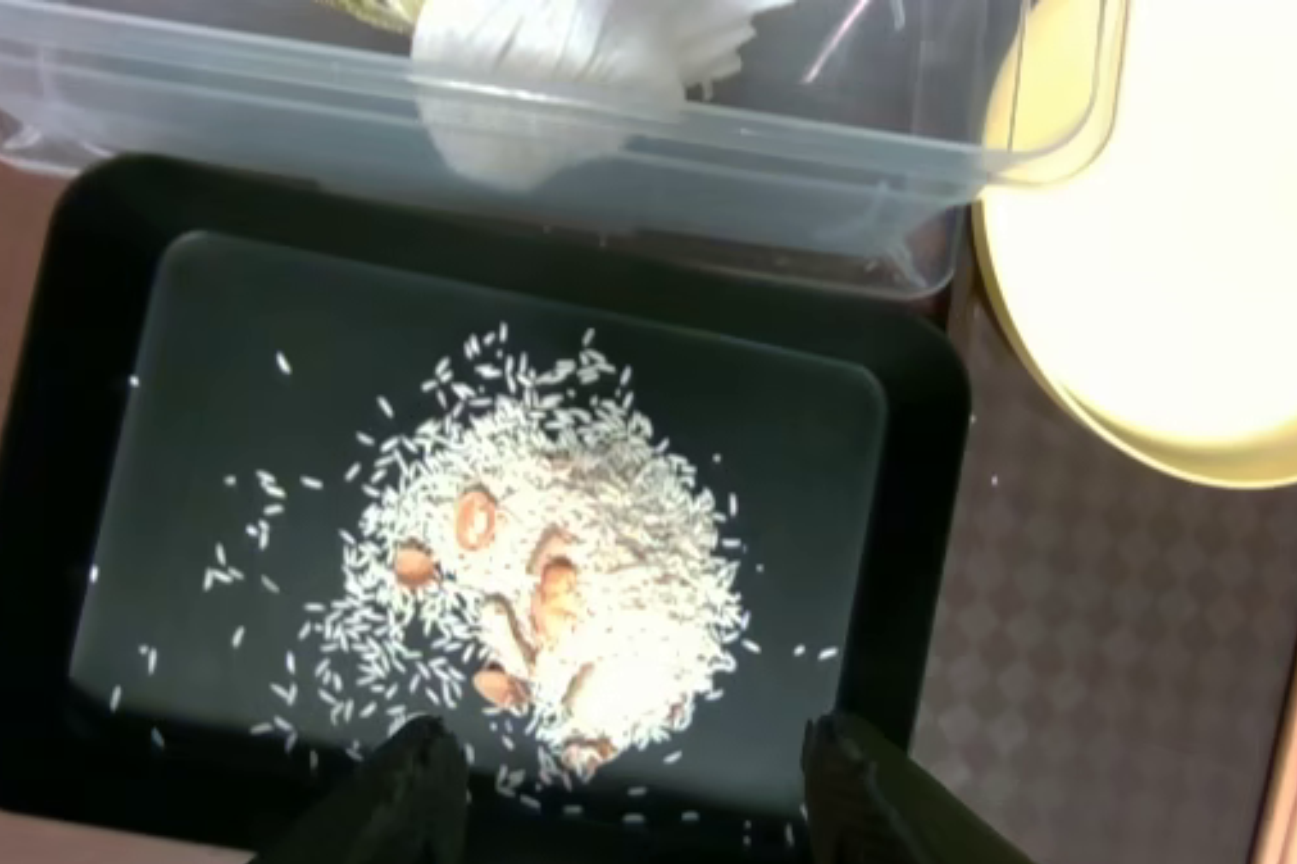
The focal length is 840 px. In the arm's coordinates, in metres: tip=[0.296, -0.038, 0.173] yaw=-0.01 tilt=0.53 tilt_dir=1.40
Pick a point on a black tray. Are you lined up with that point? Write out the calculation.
Black tray: pixel (211, 267)
Where the gripper would land: (571, 600)
Gap right in the picture ~ -0.119 m
Gap up in the picture ~ 0.107 m
Picture right, in the arm's axes = (cos(yaw), sin(yaw)) = (cos(-0.01), sin(-0.01)) = (1.000, -0.010)
Picture up, in the arm's axes = (-sin(yaw), cos(yaw)) = (0.010, 1.000)
Move = gap right * picture right + gap up * picture up = -0.119 * (1.000, -0.010) + 0.107 * (0.010, 1.000) = (-0.118, 0.108) m
Goal = tip + move = (0.296, -0.038) + (-0.118, 0.108) = (0.178, 0.070) m
Length of the move = sqrt((-0.118)**2 + 0.108**2) = 0.160 m
Lined up (within 0.02 m)? 0.160 >= 0.02, so no
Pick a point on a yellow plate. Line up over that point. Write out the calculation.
Yellow plate: pixel (1213, 273)
Where the gripper would land: (571, 600)
Gap right in the picture ~ 0.224 m
Gap up in the picture ~ 0.114 m
Picture right, in the arm's axes = (cos(yaw), sin(yaw)) = (cos(-0.01), sin(-0.01)) = (1.000, -0.010)
Picture up, in the arm's axes = (-sin(yaw), cos(yaw)) = (0.010, 1.000)
Move = gap right * picture right + gap up * picture up = 0.224 * (1.000, -0.010) + 0.114 * (0.010, 1.000) = (0.225, 0.112) m
Goal = tip + move = (0.296, -0.038) + (0.225, 0.112) = (0.521, 0.074) m
Length of the move = sqrt(0.225**2 + 0.112**2) = 0.251 m
Lined up before moving (within 0.02 m)? 0.251 >= 0.02, so no
